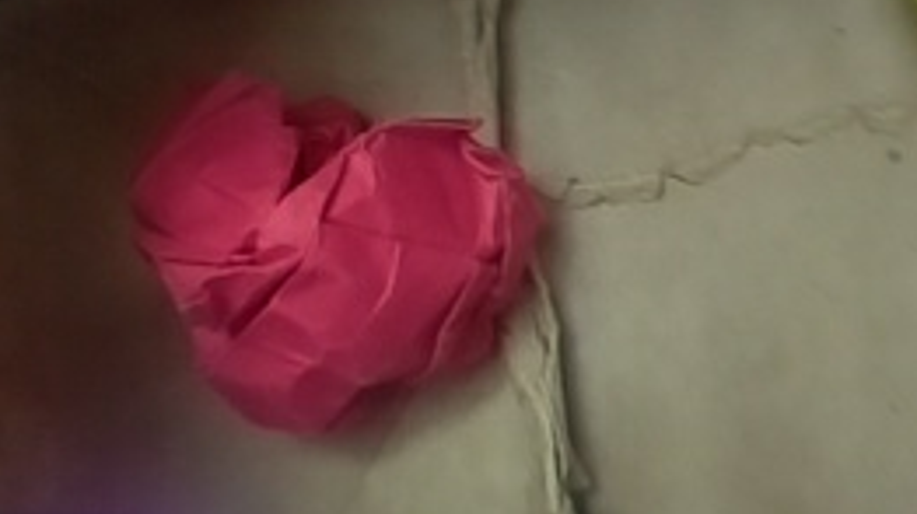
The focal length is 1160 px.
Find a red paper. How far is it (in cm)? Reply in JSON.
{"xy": [337, 257], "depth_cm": 16.4}
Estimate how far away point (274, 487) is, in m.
0.210
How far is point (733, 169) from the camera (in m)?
0.214
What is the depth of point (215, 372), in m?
0.179
